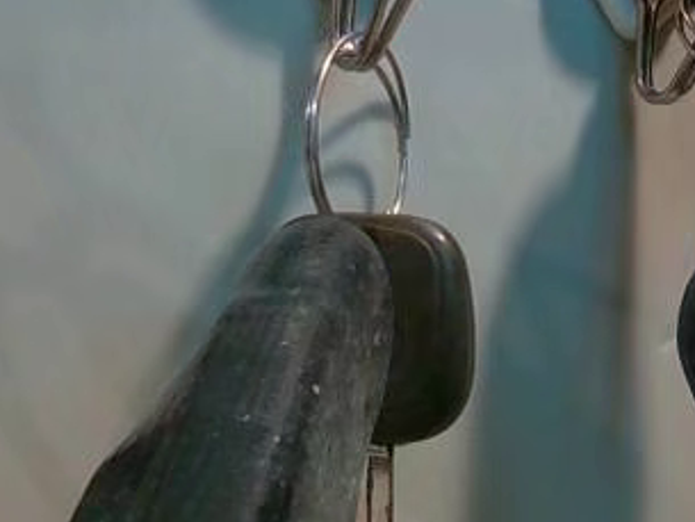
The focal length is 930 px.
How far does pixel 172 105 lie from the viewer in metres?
0.138

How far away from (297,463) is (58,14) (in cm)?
8.6

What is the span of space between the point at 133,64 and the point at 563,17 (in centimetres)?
7.9

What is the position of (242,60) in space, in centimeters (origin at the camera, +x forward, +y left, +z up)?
(14.1, 1.6, 3.0)

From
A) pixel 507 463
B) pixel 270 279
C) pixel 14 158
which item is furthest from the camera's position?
pixel 507 463

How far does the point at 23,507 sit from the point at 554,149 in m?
0.105

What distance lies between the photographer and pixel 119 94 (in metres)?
0.134

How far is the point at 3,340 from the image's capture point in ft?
0.429

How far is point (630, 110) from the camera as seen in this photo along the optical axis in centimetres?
17.7

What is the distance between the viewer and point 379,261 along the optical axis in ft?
0.322

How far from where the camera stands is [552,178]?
0.563ft

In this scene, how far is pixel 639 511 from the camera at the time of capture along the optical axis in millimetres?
194

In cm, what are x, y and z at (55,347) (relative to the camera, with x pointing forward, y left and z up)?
(13.4, 3.9, -1.2)

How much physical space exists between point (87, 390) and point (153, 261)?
0.066ft

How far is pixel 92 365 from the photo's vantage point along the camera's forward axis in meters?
0.137

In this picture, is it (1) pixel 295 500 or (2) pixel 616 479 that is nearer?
(1) pixel 295 500

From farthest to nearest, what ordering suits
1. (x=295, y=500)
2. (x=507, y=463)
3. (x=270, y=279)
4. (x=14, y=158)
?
1. (x=507, y=463)
2. (x=14, y=158)
3. (x=270, y=279)
4. (x=295, y=500)

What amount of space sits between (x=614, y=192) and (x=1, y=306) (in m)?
0.111

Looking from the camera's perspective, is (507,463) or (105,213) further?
(507,463)

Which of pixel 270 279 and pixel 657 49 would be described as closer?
pixel 270 279

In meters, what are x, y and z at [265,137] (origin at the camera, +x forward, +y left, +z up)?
(0.144, 0.012, 0.019)

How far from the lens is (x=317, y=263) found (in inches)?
3.42

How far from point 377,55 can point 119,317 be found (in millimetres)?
56
